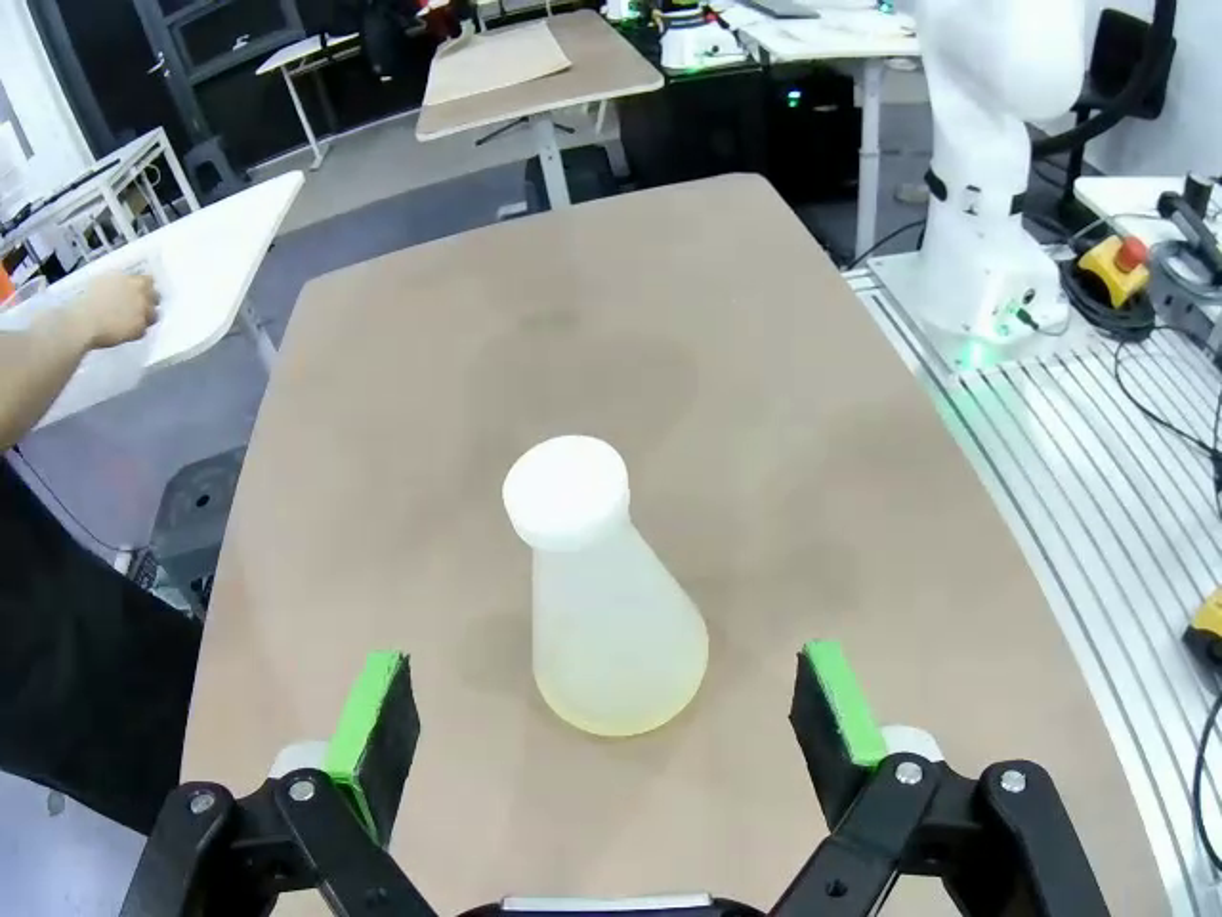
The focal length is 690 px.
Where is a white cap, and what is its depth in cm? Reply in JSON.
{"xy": [566, 488], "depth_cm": 27.2}
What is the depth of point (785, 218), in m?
0.707
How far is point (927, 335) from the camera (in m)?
0.730
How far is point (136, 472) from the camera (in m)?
2.076
